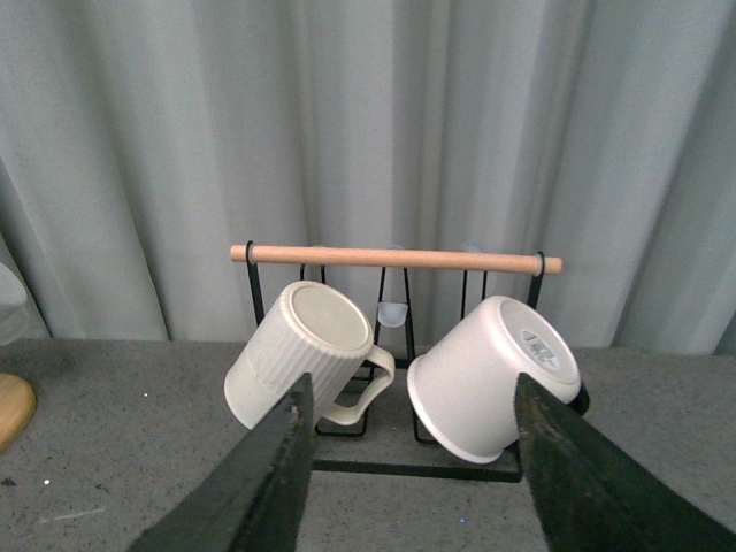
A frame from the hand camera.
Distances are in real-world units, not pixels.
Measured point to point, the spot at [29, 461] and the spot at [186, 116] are 13.1 inches apart.
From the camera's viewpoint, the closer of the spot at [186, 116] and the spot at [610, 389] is the spot at [186, 116].
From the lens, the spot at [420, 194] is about 18.9 inches away.
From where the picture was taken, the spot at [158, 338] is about 21.3 inches away.
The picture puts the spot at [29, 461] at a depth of 15.6 inches.
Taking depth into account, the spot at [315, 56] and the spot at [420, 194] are 6.6 inches apart.
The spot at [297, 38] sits 15.3 inches from the camera.
